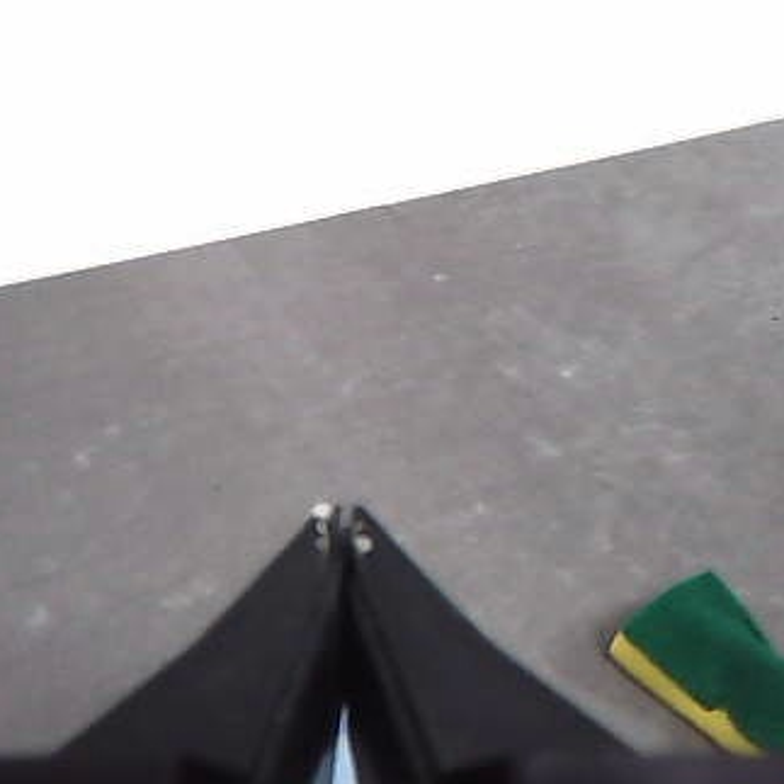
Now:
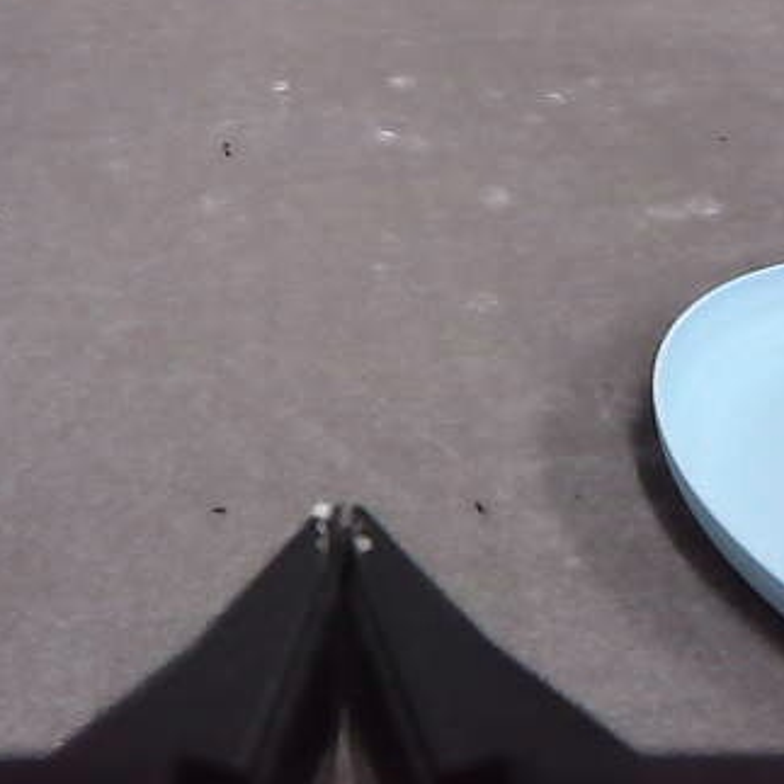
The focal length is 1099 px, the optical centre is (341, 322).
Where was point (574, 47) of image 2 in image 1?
[90, 385]
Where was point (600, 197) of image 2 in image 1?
[120, 596]
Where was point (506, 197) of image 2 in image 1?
[42, 617]
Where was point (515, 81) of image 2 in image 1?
[41, 446]
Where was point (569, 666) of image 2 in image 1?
out of view
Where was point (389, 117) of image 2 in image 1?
out of view
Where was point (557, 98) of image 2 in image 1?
[78, 464]
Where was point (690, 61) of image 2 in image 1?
[187, 387]
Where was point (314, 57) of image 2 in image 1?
out of view
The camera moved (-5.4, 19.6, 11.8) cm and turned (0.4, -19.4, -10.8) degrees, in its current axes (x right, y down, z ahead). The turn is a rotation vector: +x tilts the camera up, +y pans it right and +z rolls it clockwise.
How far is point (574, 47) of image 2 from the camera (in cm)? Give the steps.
Same point in image 1: (90, 385)
Lens distortion: small
Without the rotation = (90, 385) rotated by (-0.4, 19.4, 10.8) degrees = (457, 379)
Shift in y = 379 − 47 = 332 px
Pixels from centre = 379 − 322 = 57 px
Depth = (focal length × move down − pixels from centre × move ahead) ÷ shift = (1099 × 19.6 − 57 × 11.8) ÷ 332 = (21540.4 − 672.6) ÷ 332 = 20867.8 ÷ 332 = 62.9 cm
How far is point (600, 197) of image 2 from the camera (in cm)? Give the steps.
Same point in image 1: (120, 596)
Lens distortion: small
Without the rotation = (120, 596) rotated by (-0.4, 19.4, 10.8) degrees = (446, 589)
Shift in y = 589 − 197 = 392 px
Pixels from centre = 589 − 322 = 267 px
Depth = (focal length × move down − pixels from centre × move ahead) ÷ shift = (1099 × 19.6 − 267 × 11.8) ÷ 392 = (21540.4 − 3150.6) ÷ 392 = 18389.8 ÷ 392 = 46.9 cm
